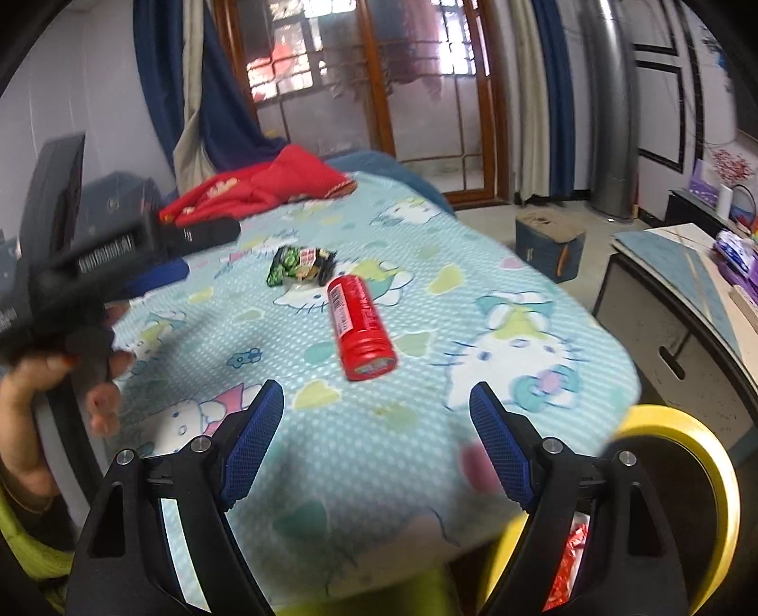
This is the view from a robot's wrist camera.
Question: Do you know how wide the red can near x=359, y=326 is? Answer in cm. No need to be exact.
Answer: roughly 3cm

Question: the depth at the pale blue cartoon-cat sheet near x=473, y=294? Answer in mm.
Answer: roughly 226mm

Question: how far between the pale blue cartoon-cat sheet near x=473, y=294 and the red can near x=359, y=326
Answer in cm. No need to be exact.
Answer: roughly 10cm

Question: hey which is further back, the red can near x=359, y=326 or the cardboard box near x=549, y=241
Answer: the cardboard box

